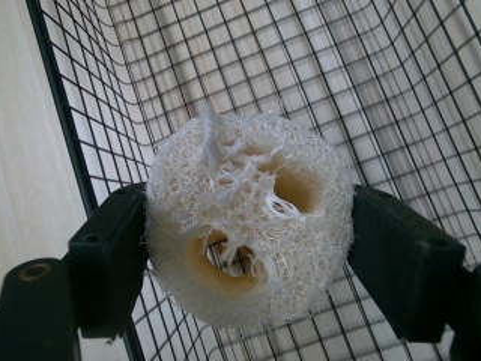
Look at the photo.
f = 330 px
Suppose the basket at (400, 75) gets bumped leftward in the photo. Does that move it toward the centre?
yes

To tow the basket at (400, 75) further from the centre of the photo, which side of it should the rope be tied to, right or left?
right

